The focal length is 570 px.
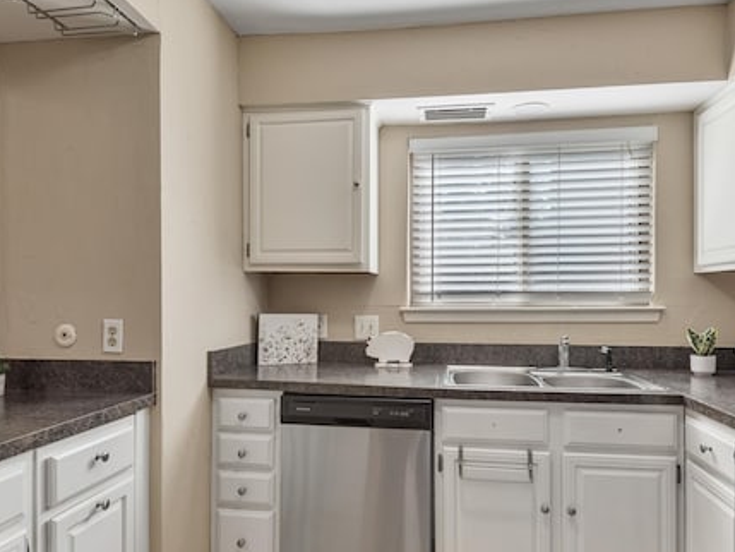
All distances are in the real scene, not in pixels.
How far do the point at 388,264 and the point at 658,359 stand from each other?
137 cm

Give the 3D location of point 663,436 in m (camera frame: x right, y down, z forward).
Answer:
(1.07, 0.58, 2.00)

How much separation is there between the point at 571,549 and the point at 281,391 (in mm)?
1245

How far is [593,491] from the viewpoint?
2029 millimetres

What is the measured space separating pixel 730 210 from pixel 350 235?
5.15ft

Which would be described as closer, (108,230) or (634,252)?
(108,230)

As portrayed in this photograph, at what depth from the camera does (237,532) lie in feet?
7.50

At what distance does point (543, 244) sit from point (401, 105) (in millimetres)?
972

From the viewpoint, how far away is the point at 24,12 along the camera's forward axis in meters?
1.85

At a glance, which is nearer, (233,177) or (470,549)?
(470,549)

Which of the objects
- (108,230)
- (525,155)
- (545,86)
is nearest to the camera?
(108,230)

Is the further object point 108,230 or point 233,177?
point 233,177

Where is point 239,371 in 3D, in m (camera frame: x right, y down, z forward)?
(-0.57, 0.42, 2.50)

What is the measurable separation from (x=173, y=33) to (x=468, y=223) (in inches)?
61.9

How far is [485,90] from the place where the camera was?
2450mm

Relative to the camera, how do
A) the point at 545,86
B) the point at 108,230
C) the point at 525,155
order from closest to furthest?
the point at 108,230, the point at 545,86, the point at 525,155

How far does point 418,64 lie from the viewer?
8.27 ft

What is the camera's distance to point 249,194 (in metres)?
2.67

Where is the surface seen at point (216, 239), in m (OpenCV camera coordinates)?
(-0.64, -0.15, 2.42)

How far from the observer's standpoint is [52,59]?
205 centimetres

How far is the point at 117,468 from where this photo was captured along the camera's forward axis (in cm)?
176

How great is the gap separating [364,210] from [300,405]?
0.92 meters

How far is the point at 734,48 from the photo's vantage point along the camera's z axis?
7.36ft
